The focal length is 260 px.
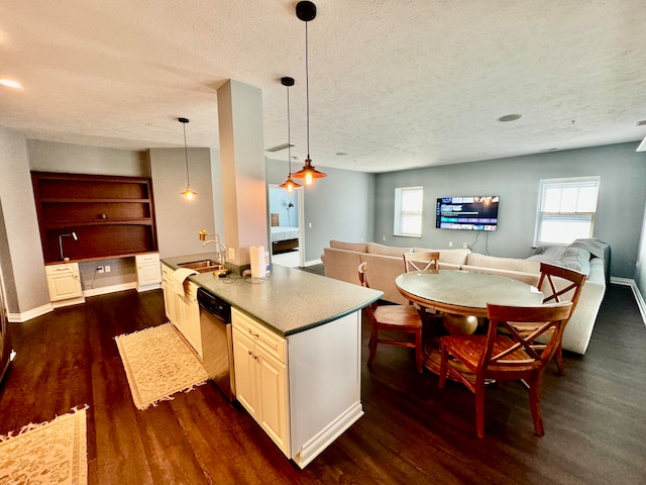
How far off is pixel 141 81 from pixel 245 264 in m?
1.87

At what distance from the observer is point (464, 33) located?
1.71 m

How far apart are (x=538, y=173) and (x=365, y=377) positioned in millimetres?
6131

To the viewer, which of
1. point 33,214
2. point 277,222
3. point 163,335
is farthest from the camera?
point 277,222

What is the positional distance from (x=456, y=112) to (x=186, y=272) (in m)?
3.56

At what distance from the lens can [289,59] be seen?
1981 mm

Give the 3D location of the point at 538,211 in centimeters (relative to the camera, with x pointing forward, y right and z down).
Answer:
(579, 480, -69)

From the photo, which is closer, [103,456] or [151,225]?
[103,456]

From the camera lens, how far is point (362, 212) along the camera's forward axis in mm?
8352

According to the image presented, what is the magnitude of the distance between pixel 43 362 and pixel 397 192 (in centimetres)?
809

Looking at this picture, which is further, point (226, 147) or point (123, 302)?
point (123, 302)

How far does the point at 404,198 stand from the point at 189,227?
6127mm

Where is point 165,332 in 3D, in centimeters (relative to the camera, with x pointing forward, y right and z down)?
(320, -195, 111)

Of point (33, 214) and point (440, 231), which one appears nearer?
point (33, 214)

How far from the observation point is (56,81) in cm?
229

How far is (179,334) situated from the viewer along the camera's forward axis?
3.13 metres

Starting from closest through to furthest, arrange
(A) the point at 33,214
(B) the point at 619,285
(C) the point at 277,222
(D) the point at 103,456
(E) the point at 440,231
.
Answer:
(D) the point at 103,456
(A) the point at 33,214
(B) the point at 619,285
(E) the point at 440,231
(C) the point at 277,222

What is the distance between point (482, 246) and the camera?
261 inches

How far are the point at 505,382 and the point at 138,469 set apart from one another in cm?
276

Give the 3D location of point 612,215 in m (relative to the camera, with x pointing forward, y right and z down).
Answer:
(4.95, 5.51, -0.51)

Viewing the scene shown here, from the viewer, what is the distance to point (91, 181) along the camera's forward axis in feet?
14.5

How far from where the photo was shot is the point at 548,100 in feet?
9.16

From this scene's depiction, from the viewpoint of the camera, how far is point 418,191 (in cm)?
782
